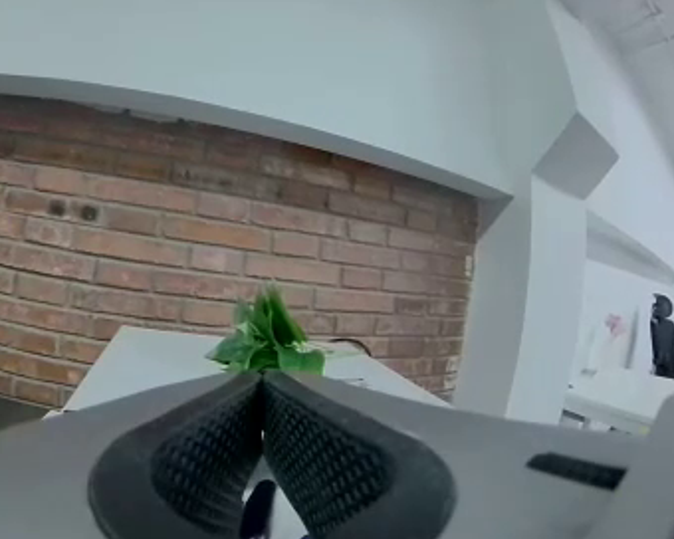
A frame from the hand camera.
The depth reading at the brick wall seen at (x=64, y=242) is 0.430 meters.
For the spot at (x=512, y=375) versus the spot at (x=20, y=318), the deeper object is the spot at (x=512, y=375).
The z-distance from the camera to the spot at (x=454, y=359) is 0.941 meters.
